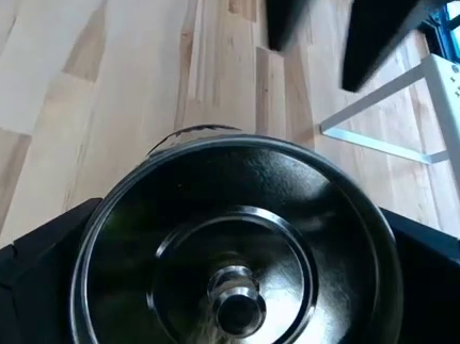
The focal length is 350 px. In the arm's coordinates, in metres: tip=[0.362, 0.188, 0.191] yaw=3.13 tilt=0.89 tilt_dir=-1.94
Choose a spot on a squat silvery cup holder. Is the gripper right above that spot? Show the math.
Squat silvery cup holder: pixel (239, 242)
Where the gripper would land: (231, 210)
Offset right in the image ≈ -0.012 m (measured parallel to the ground, though from here the point appears right of the landing spot)
Offset up in the image ≈ -0.016 m
Image right, in the arm's axes = (cos(yaw), sin(yaw)) = (cos(3.13), sin(3.13)) = (-1.000, 0.012)
Image up, in the arm's axes = (-sin(yaw), cos(yaw)) = (-0.012, -1.000)
Move = offset right × image right + offset up × image up = -0.012 × (-1.000, 0.012) + (-0.016) × (-0.012, -1.000) = (0.012, 0.016) m
Target = tip + move = (0.362, 0.188) + (0.012, 0.016) = (0.374, 0.204) m
Length of the move = √(0.012² + 0.016²) = 0.02000 m
Lined up (within 0.02 m)? 0.02000 ≥ 0.02, so no
